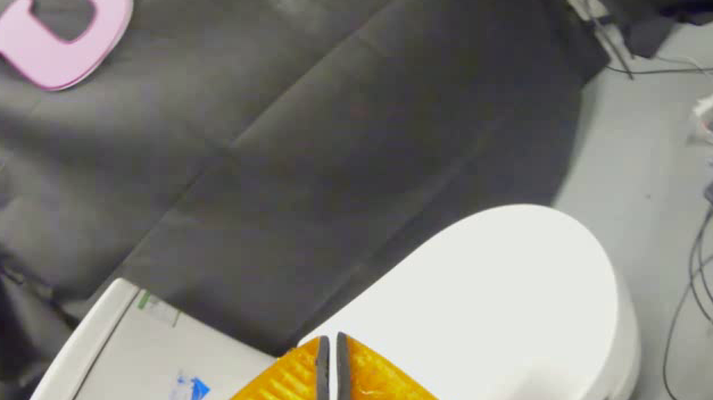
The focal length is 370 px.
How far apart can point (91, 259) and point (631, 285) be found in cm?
100.6

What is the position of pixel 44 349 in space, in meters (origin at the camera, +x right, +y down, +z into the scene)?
(-0.520, 0.292, 0.409)

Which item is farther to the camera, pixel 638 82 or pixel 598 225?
pixel 638 82

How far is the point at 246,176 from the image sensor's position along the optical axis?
623 millimetres

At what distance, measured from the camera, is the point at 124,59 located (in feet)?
1.700

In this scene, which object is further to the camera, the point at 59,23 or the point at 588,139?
the point at 588,139

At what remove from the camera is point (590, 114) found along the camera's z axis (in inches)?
36.16

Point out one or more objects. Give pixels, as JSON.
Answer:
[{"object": "toilet lid", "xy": [513, 299]}]

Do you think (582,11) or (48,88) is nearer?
(48,88)

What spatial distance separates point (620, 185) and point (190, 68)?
3.010 feet

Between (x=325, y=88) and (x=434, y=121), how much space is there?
0.220m

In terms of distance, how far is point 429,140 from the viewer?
695mm

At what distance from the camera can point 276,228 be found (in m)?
0.655

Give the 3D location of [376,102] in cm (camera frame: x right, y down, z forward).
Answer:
(3.8, -20.1, 65.3)

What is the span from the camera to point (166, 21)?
0.521 metres

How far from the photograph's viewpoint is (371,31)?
61.9 cm

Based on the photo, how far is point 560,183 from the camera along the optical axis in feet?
2.723

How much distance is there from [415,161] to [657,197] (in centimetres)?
53.0
